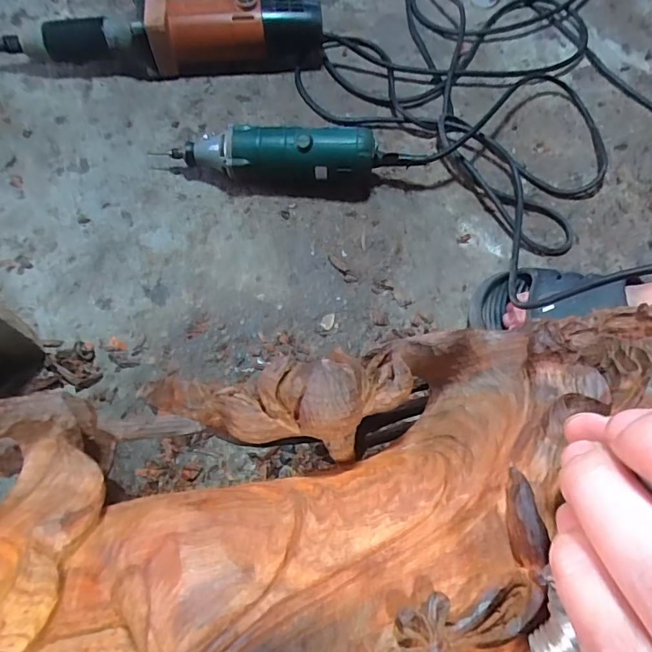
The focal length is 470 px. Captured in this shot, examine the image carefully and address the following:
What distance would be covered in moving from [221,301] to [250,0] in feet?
1.12

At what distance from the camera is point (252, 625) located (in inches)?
4.85

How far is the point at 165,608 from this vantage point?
0.407 ft

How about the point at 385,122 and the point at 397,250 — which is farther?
the point at 385,122

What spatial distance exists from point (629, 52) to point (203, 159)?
1.872 ft

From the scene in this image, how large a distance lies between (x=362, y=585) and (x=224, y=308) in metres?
0.34

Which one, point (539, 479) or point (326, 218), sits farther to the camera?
point (326, 218)

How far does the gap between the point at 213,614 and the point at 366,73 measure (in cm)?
60.9

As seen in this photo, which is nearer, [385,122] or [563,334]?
[563,334]

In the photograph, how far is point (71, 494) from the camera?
15.5 cm

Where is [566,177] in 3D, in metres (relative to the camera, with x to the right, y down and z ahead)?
(0.274, -0.169, 0.539)

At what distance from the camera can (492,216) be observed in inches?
20.46

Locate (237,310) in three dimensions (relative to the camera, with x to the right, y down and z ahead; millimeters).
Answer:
(-85, -15, 456)

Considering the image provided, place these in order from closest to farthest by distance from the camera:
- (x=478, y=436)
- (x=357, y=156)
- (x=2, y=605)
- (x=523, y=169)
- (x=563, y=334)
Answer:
(x=2, y=605) → (x=478, y=436) → (x=563, y=334) → (x=357, y=156) → (x=523, y=169)

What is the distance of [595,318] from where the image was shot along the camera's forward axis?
0.28 metres

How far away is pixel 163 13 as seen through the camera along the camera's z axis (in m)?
0.52

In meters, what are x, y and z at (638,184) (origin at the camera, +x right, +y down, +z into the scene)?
(0.353, -0.160, 0.534)

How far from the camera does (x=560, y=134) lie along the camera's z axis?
561 mm

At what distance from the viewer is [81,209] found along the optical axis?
49.6 centimetres

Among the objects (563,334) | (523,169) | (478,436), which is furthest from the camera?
(523,169)

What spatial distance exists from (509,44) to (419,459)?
0.63 meters

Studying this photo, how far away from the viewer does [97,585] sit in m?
0.14

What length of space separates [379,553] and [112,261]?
0.42 metres
